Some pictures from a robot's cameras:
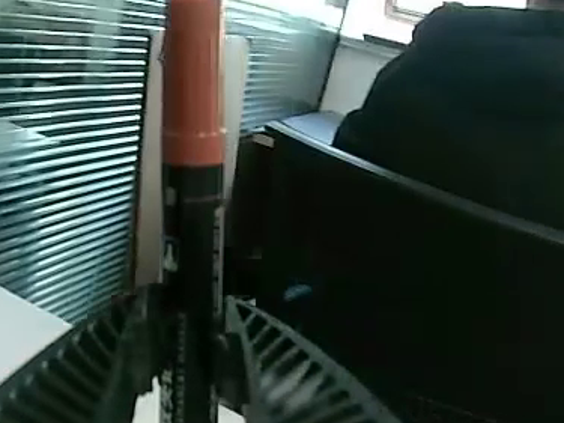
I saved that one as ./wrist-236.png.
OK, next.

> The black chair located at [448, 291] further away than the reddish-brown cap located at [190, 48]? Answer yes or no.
Yes
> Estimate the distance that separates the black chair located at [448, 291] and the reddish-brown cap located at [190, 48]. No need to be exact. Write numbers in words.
Sixty-six centimetres
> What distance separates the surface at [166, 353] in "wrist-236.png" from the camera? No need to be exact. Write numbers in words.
Thirteen centimetres
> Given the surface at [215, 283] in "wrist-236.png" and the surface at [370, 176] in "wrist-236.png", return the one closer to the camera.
The surface at [215, 283] in "wrist-236.png"
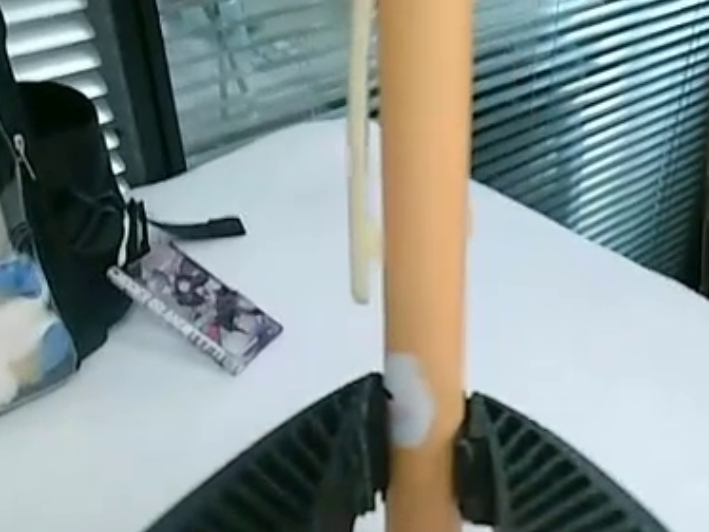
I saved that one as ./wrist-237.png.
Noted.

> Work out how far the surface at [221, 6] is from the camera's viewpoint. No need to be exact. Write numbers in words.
Sixty-nine centimetres
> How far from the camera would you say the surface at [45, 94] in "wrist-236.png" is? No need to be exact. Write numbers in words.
Ninety-seven centimetres
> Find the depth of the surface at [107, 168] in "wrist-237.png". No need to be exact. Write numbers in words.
Fifty-one centimetres
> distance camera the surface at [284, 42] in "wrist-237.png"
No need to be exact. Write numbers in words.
Seventy-three centimetres
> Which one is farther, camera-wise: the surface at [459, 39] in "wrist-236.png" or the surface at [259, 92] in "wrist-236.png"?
The surface at [259, 92] in "wrist-236.png"
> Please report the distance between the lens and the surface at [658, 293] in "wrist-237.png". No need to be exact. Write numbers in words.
Fifty-three centimetres
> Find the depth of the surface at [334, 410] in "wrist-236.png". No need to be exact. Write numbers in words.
Ten centimetres
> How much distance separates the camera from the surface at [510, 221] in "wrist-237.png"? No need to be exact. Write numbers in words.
Sixty-one centimetres
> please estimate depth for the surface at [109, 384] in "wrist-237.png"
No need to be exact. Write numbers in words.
Fifty centimetres
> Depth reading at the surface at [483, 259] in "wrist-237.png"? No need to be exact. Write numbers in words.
Fifty-eight centimetres
